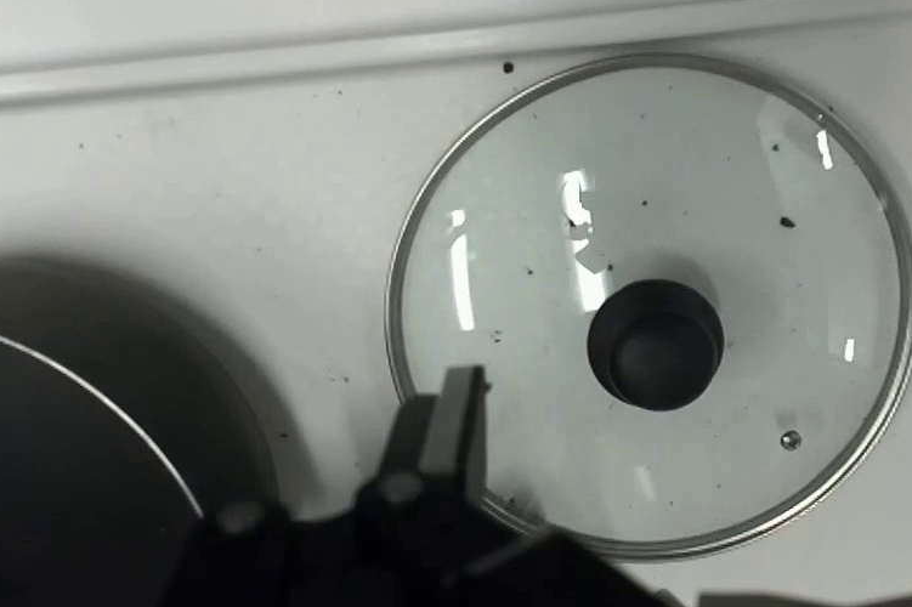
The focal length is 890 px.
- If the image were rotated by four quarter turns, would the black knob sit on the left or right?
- right
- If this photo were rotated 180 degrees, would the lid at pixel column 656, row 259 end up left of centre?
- yes
